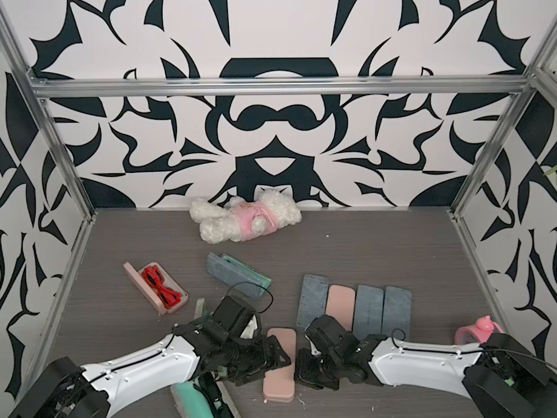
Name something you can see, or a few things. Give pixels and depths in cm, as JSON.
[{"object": "empty grey teal case", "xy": [242, 276], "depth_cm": 97.4}, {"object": "pink case red glasses", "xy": [166, 295], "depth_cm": 101.7}, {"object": "white pink plush toy", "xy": [239, 219], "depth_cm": 107.8}]
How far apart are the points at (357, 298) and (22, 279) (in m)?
0.823
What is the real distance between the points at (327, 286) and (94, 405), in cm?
69.0
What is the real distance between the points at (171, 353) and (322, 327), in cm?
28.1
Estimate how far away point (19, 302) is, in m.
0.937
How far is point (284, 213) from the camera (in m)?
1.109
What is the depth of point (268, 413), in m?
0.847
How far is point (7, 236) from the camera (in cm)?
88.0
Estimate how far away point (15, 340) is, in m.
0.918
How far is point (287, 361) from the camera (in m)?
0.803
